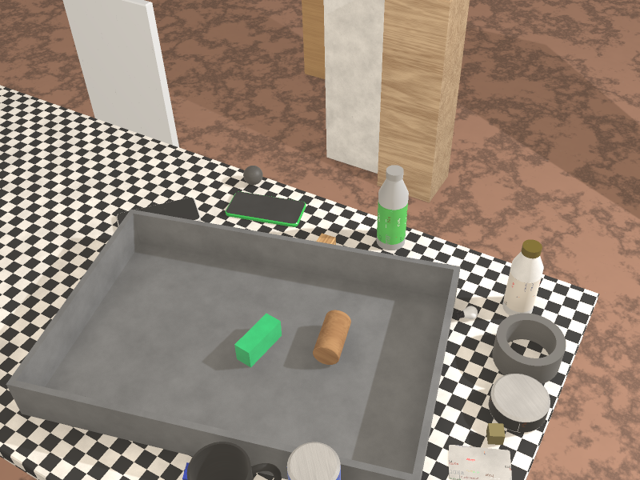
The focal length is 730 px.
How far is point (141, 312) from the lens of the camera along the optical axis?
124.3 cm

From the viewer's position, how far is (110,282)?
1283mm

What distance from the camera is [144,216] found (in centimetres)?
131.9

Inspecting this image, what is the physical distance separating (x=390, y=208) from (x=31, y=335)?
0.643m

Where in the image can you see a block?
(258,340)

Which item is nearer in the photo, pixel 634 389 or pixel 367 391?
pixel 367 391

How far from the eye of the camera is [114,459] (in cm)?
104.2

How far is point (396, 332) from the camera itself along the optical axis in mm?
1198

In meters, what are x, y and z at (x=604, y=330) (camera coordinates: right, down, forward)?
(0.903, 0.288, 2.315)

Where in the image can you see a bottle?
(392, 210)

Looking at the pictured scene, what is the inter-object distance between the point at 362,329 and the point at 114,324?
0.415 metres

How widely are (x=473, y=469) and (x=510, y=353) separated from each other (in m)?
0.188

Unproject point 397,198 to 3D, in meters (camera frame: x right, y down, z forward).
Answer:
(0.134, -0.073, 1.264)

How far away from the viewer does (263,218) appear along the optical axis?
1.405 m

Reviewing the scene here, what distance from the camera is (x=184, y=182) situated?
1.506m

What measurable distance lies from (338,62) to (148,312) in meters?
1.682

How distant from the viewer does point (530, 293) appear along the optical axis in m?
1.178

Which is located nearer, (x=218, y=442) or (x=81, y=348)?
(x=218, y=442)

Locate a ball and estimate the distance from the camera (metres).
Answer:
(253, 175), 1.468 metres

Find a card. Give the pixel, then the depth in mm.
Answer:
(478, 463), 1024 mm

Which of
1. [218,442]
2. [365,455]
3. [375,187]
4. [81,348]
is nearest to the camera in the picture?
[218,442]
